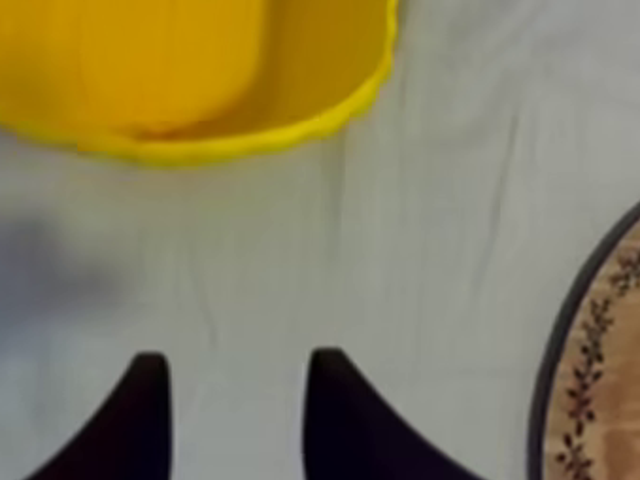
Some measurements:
Input: distance from camera to the point at (242, 16)?
Output: 39.3 cm
Input: Give the depth of the point at (578, 312) relative to the camera.
Output: 40.9 cm
Input: how far is the point at (484, 225) from the point at (576, 278) in real life
Output: 6.9 cm
Input: The point at (382, 335) to the point at (167, 172), how far?
Output: 14.6 cm
Input: What depth does the camera see the point at (576, 278) at?
Output: 42.4 cm
Input: distance from camera to the point at (484, 225)?
Output: 41.5 cm
Input: What is the distance between the point at (578, 312) and the point at (82, 286), measured point to point?
Output: 28.1 cm
